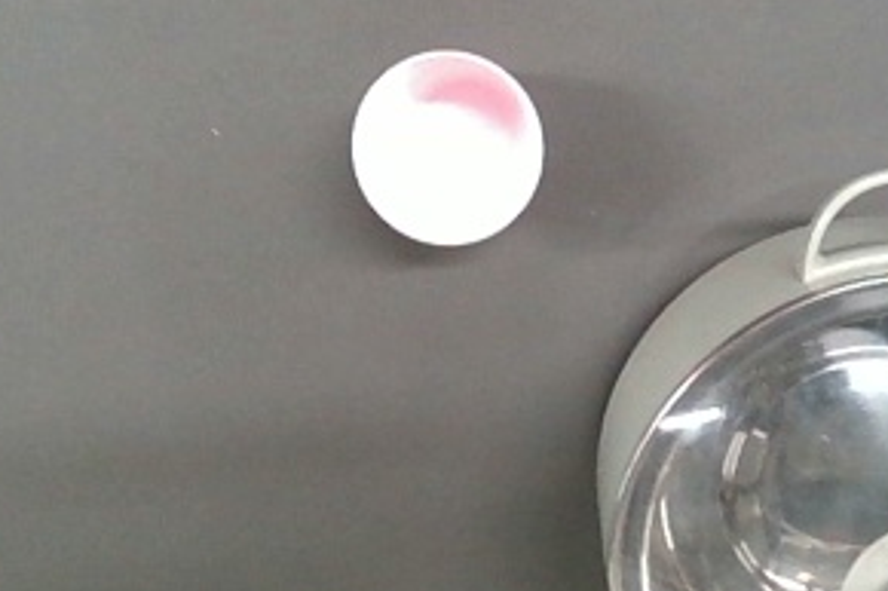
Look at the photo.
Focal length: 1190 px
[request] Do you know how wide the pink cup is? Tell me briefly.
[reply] The width across the pink cup works out to 8.0 cm.
